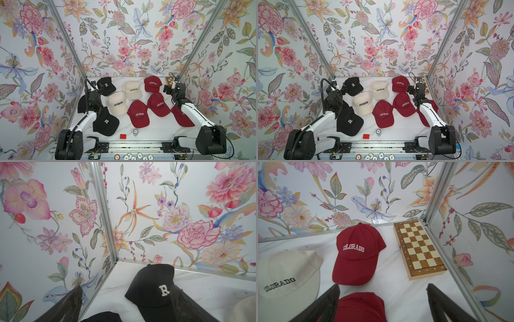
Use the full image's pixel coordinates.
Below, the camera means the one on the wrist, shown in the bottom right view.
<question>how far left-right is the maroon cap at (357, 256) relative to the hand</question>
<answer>left by 3.6 inches</answer>
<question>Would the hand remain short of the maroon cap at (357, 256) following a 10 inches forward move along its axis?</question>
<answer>nope</answer>
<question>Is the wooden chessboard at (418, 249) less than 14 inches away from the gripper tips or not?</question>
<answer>yep</answer>
